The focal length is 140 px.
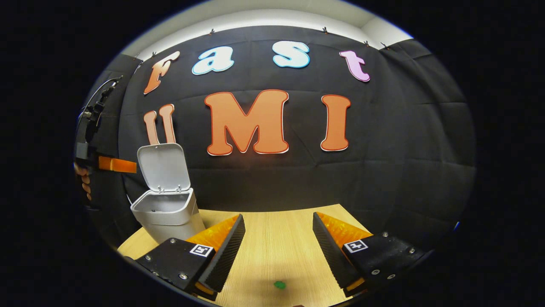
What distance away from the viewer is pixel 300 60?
0.507 meters

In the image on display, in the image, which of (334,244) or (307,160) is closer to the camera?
(334,244)

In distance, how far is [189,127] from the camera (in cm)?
56.0

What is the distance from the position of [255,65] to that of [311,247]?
896 millimetres

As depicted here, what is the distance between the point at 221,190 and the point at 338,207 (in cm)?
62.6

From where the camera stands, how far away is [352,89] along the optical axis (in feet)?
1.804

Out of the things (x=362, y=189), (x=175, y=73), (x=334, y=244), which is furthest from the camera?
(x=362, y=189)

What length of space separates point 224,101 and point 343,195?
82.8 centimetres

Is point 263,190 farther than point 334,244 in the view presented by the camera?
Yes

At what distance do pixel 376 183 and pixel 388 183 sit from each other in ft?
0.441

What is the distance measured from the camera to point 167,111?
0.494m

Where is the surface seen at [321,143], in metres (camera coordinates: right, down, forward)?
(0.226, -0.072, 0.602)

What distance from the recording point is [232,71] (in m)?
0.505

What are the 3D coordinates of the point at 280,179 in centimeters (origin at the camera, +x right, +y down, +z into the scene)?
(3.8, 12.0, 63.4)

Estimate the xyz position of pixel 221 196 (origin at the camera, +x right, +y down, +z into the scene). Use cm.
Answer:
(-26.4, 22.9, 64.7)

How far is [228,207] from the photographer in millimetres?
664

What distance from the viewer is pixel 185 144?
576 millimetres

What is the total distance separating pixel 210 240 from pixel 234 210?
0.659 meters

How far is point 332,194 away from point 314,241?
0.331 m

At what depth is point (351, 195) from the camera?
2.220 feet

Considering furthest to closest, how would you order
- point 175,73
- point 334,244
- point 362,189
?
point 362,189 > point 175,73 > point 334,244

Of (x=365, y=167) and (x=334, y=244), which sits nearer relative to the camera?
(x=334, y=244)

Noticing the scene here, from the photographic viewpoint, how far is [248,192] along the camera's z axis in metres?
0.644
